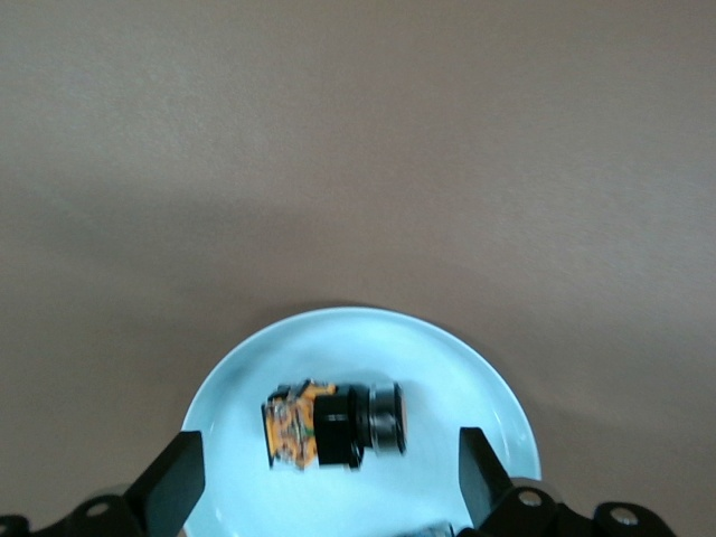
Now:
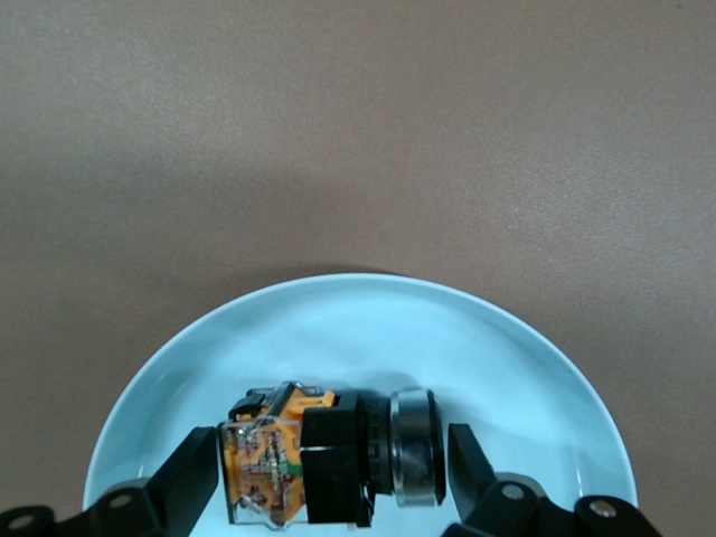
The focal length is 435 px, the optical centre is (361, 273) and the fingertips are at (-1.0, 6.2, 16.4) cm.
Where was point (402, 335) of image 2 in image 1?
[379, 345]
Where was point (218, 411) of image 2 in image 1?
[260, 398]
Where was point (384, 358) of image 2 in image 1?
[367, 361]
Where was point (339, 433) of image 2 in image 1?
[337, 410]
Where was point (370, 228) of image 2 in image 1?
[355, 268]
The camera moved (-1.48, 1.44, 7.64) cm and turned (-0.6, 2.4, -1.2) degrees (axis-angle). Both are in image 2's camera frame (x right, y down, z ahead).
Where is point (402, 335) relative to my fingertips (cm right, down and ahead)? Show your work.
In image 1: (379, 345)
Lens distortion: small
With the camera's turn undone = (379, 345) rotated by (0.6, -2.4, 1.2) degrees = (359, 340)
Disparity in x = 359 − 402 = -43 px
Pixels from centre = 359 − 361 = -2 px
Depth = (focal length × move right − pixels from centre × move ahead) / disparity = (435 × (-1.48) − (-2) × 7.64) / (-43) = (-643.8 − (-15.28)) / (-43) = -628.52 / (-43) = 14.6 cm
Right of the camera = (x − centre x) × depth / focal length = (402 − 361) × 14.6 / 435 = 1.4 cm
Down from the camera = (y − centre y) × depth / focal length = (335 − 273) × 14.6 / 435 = 2.1 cm
From the fingertips = (right, down, depth) − fingertips = (1.4, 2.1, 14.6) − (-1.0, 6.2, 16.4) = (2.4, -4.1, -1.8) cm
Would closing now pinch that exact spot? no
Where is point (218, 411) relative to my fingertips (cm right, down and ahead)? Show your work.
In image 1: (260, 398)
Lens distortion: small
With the camera's turn undone = (260, 398) rotated by (0.6, -2.4, 1.2) degrees = (238, 392)
Disparity in x = 238 − 218 = 20 px
Pixels from centre = 238 − 361 = -123 px
Depth = (focal length × move right − pixels from centre × move ahead) / disparity = (435 × (-1.48) − (-123) × 7.64) / 20 = (-643.8 − (-939.72)) / 20 = 295.92 / 20 = 14.8 cm
Right of the camera = (x − centre x) × depth / focal length = (218 − 361) × 14.8 / 435 = -4.9 cm
Down from the camera = (y − centre y) × depth / focal length = (411 − 273) × 14.8 / 435 = 4.7 cm
From the fingertips = (right, down, depth) − fingertips = (-4.9, 4.7, 14.8) − (-1.0, 6.2, 16.4) = (-3.9, -1.5, -1.6) cm
Would closing now pinch that exact spot? maybe
